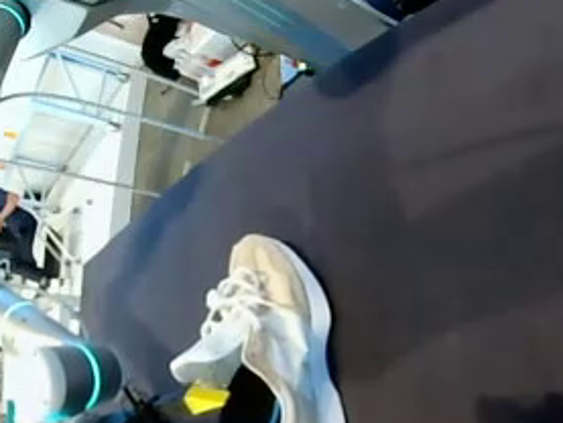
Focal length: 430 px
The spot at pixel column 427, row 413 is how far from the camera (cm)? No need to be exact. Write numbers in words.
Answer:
thirty-four centimetres
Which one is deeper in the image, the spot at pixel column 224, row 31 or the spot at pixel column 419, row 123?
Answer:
the spot at pixel column 224, row 31
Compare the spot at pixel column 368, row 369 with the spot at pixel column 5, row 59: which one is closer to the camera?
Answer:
the spot at pixel column 368, row 369
